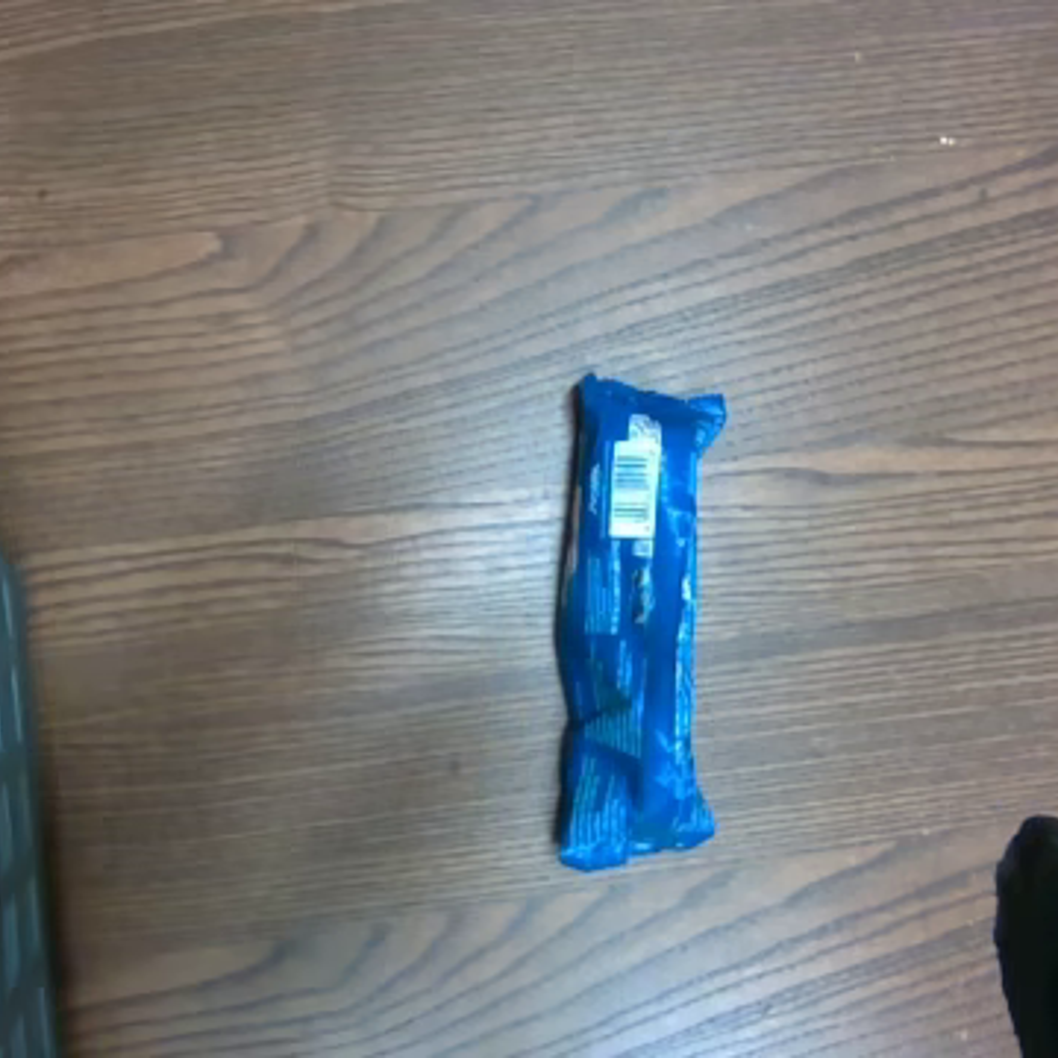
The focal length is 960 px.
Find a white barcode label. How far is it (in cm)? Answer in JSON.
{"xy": [633, 454], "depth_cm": 36.9}
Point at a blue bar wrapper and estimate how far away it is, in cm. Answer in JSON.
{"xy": [633, 809], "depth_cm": 36.7}
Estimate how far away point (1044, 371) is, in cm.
40.9
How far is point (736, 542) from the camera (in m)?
0.396
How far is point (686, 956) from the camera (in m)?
0.386
